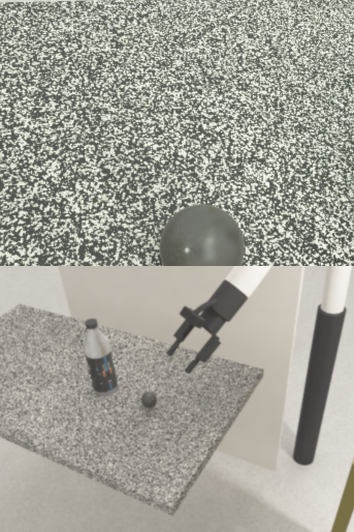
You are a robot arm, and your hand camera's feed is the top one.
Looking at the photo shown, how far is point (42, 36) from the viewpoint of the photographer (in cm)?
34.4

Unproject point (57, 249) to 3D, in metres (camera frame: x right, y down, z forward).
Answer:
(-0.062, 0.060, 0.236)

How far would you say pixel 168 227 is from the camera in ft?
0.72

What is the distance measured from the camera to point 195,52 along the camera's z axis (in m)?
0.37

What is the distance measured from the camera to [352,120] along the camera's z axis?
346mm

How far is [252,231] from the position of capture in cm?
26.4

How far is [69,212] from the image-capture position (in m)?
0.25

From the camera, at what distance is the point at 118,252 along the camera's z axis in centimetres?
24.1

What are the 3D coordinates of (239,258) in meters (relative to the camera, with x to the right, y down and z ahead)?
(0.030, 0.060, 0.216)

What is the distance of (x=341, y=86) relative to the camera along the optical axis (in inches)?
14.64

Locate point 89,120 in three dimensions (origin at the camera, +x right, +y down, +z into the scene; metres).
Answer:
(-0.057, -0.008, 0.298)

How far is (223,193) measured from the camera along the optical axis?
0.28 meters
